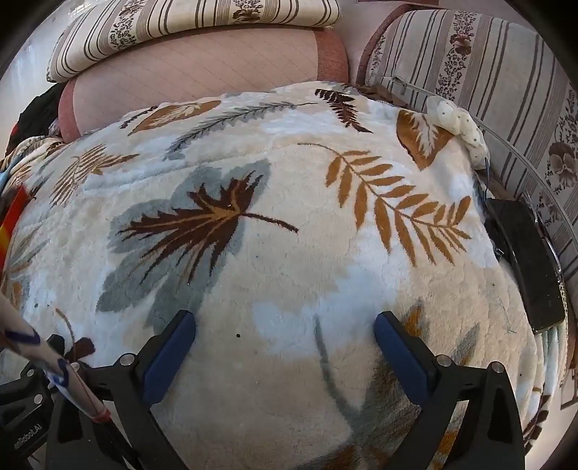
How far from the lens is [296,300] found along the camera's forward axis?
0.379 feet

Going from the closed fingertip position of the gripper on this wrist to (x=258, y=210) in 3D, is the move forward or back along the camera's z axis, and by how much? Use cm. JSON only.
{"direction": "forward", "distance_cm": 2.8}

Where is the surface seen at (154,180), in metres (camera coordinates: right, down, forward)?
(-0.124, -0.066, 0.178)

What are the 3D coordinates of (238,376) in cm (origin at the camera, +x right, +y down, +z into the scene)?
(-2.2, 5.9, 9.0)

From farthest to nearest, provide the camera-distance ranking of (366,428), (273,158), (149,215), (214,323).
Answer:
1. (273,158)
2. (149,215)
3. (214,323)
4. (366,428)

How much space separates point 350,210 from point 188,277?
4.77 inches

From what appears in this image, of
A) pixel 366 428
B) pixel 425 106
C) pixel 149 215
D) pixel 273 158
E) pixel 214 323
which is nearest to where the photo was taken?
pixel 366 428

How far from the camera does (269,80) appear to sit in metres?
0.40

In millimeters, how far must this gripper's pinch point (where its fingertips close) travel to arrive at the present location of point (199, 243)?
71

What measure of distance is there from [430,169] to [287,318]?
9.63 inches

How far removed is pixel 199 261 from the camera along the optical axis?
13.0 cm

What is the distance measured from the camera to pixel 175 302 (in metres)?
0.11

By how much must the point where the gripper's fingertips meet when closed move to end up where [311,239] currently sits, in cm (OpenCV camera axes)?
(1.5, -4.3, 1.1)

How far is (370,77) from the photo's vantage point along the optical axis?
15.45 inches

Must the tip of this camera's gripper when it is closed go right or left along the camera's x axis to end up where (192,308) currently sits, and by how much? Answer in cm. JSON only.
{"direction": "left", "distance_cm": 5.2}

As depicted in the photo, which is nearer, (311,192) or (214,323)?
(214,323)

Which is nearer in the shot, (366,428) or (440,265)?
(366,428)

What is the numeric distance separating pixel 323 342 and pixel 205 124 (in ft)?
0.94

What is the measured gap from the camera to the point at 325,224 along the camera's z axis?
0.487 ft

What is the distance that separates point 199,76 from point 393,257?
0.51 meters

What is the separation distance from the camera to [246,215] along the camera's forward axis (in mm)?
154

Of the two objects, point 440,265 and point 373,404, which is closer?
point 373,404

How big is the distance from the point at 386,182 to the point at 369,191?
0.03 m

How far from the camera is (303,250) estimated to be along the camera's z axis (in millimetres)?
136

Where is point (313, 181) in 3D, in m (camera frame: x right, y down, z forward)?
(0.023, -0.056, 0.176)

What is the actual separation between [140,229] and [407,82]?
0.52 m

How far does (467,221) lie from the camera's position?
0.16m
